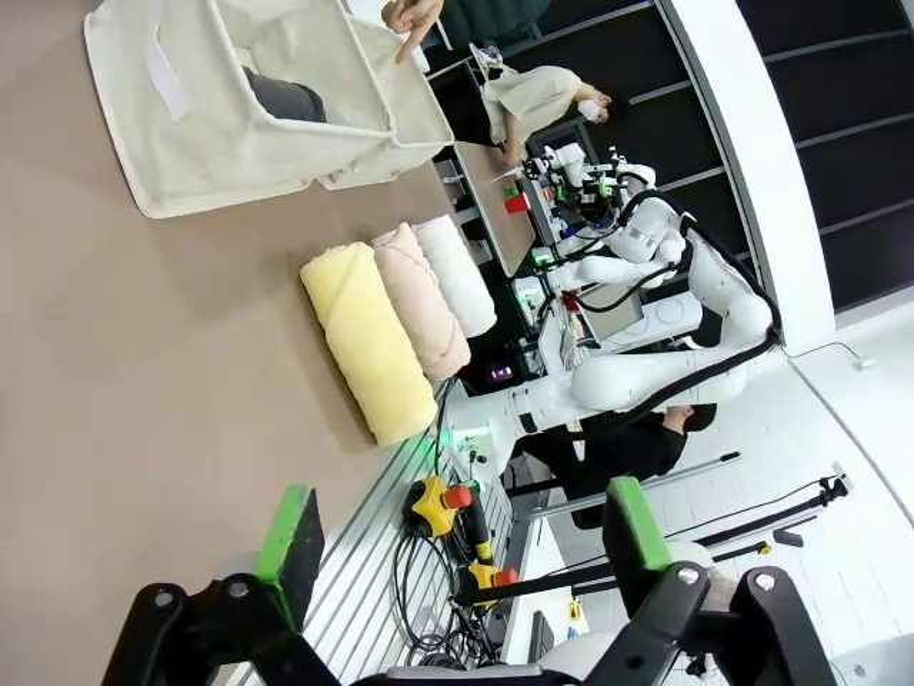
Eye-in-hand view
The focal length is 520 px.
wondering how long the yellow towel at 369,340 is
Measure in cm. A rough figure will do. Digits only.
21
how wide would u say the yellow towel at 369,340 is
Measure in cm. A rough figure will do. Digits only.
8
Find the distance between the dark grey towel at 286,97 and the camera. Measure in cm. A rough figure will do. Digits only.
46
